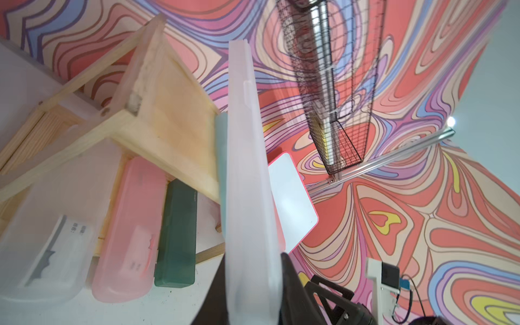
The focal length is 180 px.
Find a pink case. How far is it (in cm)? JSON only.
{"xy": [123, 276], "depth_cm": 24.6}
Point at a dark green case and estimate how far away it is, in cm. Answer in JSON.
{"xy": [176, 257], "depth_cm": 32.5}
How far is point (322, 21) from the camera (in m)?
0.335
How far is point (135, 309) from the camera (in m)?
0.278
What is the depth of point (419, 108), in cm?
66.6
